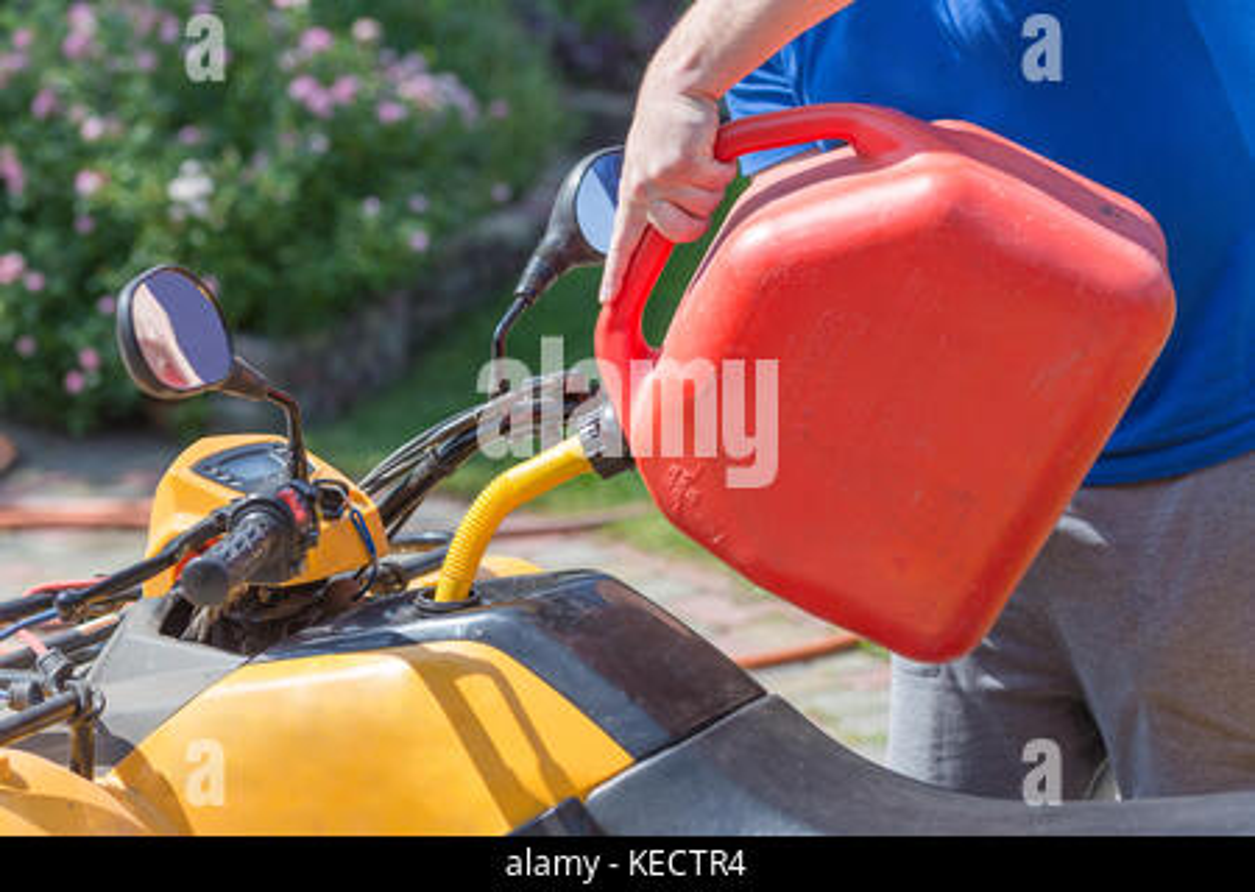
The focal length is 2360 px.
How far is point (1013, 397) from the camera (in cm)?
139.0
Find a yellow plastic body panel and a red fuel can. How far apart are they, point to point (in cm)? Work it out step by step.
Yellow plastic body panel: pixel (366, 748), depth: about 150.1 cm
Red fuel can: pixel (888, 369), depth: about 139.9 cm
Difference in the image plane: about 39.9 cm
Depth difference = 150.1 - 139.9 = 10.2 cm
Distance = sqrt(difference in the image plane^2 + depth difference^2) = sqrt(39.9^2 + 10.2^2) = 41.2 cm
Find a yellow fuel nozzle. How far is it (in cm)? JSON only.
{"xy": [500, 508], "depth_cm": 156.9}
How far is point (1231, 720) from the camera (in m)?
1.704
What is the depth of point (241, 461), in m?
1.793
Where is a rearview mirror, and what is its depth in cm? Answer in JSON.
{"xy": [567, 238], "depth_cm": 173.6}
